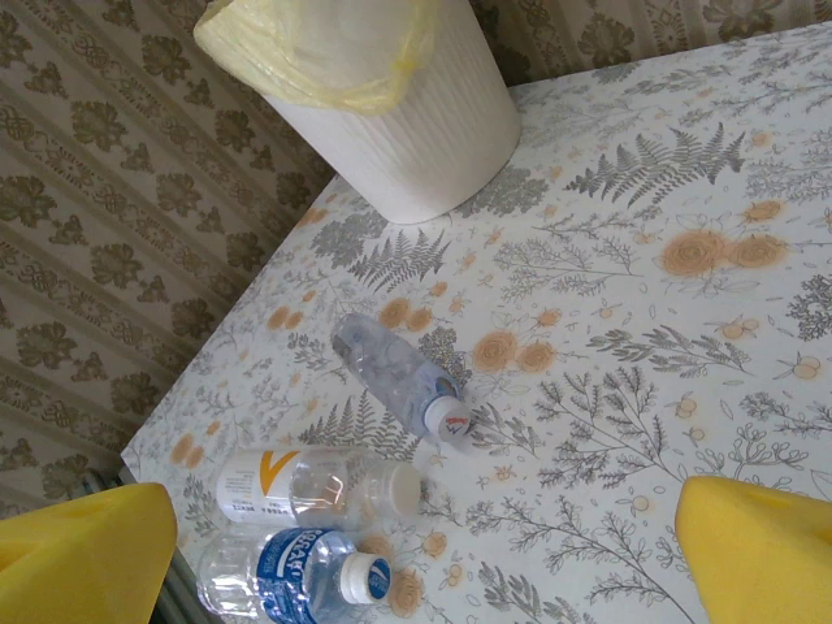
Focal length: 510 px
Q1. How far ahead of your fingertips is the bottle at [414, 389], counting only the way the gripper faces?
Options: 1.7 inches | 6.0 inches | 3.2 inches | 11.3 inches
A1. 11.3 inches

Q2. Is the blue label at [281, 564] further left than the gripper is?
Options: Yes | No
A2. Yes

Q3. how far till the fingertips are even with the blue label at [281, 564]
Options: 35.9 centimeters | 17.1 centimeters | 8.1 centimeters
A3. 17.1 centimeters

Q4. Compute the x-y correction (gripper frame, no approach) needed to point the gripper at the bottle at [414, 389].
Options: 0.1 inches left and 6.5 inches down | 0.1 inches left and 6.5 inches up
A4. 0.1 inches left and 6.5 inches down

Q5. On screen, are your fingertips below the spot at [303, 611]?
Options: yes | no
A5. no

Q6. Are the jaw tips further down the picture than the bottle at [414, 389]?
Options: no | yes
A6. yes

